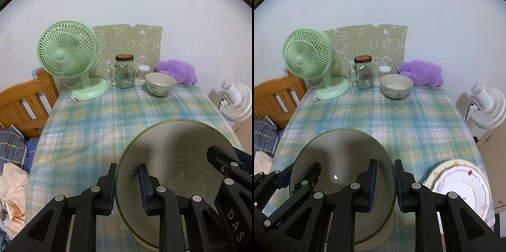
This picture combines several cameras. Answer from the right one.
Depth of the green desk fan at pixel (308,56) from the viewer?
approximately 282 mm
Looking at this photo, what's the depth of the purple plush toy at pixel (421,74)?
approximately 490 mm
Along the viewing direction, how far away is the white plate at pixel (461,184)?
approximately 215 mm
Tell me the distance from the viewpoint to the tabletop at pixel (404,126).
approximately 371 mm
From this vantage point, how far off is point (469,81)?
approximately 576 mm
